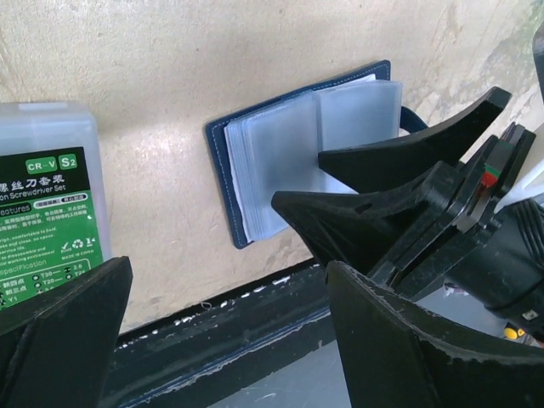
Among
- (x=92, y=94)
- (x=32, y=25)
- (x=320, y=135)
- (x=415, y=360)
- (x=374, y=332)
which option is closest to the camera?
(x=415, y=360)

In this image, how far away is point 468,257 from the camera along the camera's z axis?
7.06 inches

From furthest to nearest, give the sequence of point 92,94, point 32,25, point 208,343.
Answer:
point 208,343, point 92,94, point 32,25

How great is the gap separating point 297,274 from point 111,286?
227 millimetres

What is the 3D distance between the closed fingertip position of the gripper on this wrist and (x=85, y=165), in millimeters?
80

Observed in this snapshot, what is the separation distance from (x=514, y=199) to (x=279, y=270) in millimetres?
201

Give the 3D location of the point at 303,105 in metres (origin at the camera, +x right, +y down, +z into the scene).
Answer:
(0.021, -0.068, 0.258)

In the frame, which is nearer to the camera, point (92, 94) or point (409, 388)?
point (409, 388)

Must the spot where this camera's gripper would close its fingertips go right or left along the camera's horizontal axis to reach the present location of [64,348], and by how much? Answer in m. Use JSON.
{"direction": "left", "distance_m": 0.035}

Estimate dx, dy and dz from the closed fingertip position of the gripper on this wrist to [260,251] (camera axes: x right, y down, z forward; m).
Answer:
(0.008, 0.013, 0.155)

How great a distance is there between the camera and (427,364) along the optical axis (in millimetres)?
70

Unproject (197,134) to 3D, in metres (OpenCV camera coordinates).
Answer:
(-0.048, -0.044, 0.231)

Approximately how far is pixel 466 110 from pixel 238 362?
0.269 m

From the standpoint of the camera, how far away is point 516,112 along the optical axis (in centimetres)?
44.3

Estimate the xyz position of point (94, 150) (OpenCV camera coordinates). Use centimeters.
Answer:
(-8.1, -2.4, 16.1)

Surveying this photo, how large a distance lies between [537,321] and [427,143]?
10.5 centimetres

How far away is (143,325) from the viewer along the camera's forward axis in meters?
0.267

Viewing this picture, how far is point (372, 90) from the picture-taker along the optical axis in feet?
0.890

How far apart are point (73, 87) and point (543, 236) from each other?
23.7 centimetres

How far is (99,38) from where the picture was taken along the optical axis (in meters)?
0.180

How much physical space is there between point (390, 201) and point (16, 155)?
165 mm

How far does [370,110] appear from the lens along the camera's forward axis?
0.908ft

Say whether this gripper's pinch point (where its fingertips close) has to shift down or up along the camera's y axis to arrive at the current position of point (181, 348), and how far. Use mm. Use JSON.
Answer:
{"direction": "down", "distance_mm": 91}

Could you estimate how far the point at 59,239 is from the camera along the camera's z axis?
0.543 ft

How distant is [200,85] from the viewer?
219 millimetres

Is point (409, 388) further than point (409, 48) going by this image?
No

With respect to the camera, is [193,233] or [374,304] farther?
[193,233]
